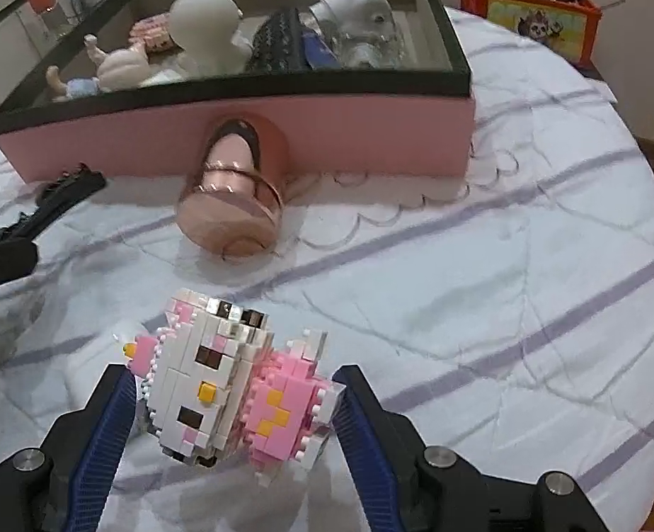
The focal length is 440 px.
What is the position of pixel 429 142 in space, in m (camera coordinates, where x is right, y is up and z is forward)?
(0.051, 0.059, 0.203)

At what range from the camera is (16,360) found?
0.547ft

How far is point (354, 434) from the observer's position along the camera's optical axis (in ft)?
0.327

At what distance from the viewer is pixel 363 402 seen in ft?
0.336

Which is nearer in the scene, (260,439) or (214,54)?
(260,439)

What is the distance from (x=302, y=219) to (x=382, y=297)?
0.186ft

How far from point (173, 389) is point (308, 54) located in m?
0.243

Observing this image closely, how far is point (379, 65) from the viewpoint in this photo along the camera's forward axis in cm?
25.3

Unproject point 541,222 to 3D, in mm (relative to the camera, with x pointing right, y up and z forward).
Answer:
(107, 21, 196)

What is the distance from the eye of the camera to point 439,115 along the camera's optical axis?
7.50 inches

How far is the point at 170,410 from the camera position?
9.4 centimetres

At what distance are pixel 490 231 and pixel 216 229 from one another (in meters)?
0.126

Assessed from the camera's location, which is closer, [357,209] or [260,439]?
[260,439]

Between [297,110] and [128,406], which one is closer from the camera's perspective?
[128,406]

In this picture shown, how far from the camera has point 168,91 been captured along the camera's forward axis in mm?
193

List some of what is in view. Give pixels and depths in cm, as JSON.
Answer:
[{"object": "red toy box", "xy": [536, 15], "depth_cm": 79.2}, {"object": "round bed", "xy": [487, 319], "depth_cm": 16.9}]

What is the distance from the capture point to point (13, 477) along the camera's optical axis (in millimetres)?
58

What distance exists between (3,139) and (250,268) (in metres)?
0.192
